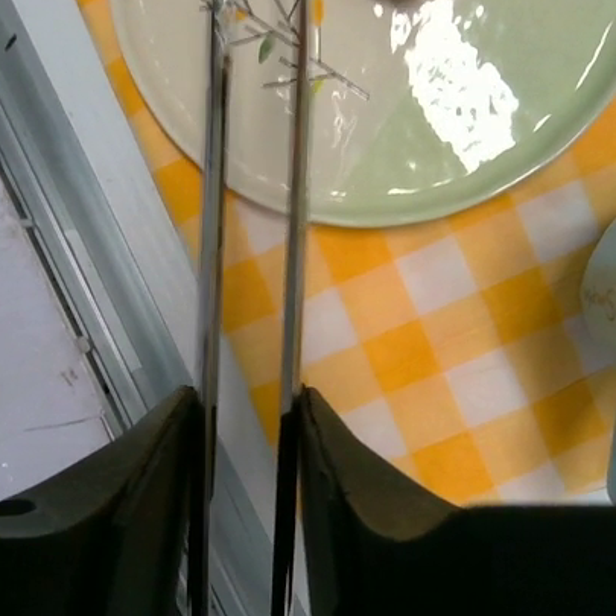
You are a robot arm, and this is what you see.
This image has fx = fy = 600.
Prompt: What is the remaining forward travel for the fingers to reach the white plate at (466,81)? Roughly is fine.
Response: 139 mm

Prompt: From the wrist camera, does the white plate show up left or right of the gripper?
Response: right

